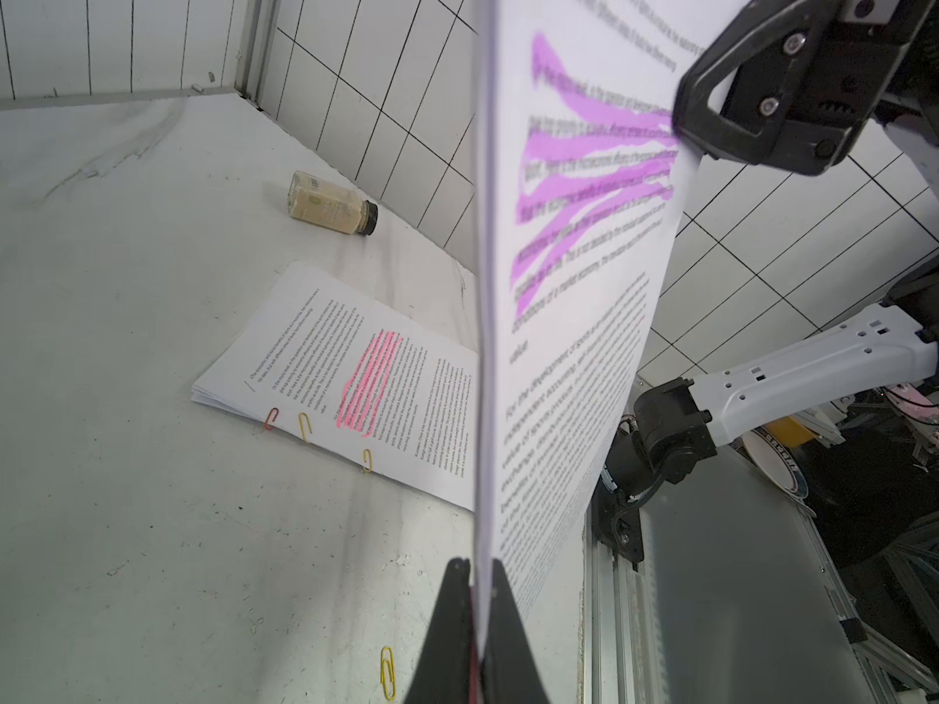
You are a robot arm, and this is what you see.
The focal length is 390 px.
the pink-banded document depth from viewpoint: 15.9 inches
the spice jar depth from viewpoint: 20.0 inches
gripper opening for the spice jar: 2.1 inches
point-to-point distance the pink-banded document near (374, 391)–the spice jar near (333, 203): 10.0 inches
